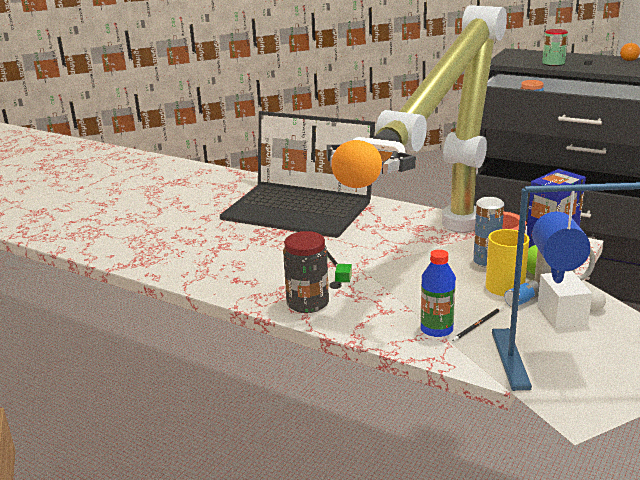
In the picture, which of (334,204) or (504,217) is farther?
(334,204)

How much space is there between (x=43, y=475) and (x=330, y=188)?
3.609 feet

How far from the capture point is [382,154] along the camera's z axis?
1272 millimetres

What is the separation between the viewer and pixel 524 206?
1125 mm

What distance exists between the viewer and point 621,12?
4213 mm

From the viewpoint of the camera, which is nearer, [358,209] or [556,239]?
[556,239]

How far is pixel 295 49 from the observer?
3.761 meters

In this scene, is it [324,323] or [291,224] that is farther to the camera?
[291,224]

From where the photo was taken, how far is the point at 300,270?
1.364 m

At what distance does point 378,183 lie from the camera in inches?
150.71

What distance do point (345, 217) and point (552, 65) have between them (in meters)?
1.218

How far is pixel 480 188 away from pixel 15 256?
1.956 m

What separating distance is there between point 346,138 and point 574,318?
2.381ft

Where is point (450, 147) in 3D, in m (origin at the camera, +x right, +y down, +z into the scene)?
(0.275, -0.195, 1.621)

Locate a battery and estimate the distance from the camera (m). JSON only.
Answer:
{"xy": [525, 293], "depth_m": 1.390}

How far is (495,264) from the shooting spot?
55.76 inches

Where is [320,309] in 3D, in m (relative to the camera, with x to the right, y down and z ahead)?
(0.001, 0.127, 1.408)

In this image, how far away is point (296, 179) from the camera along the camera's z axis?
190.1 cm

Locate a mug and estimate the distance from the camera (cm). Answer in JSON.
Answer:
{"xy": [504, 260], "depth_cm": 140.2}
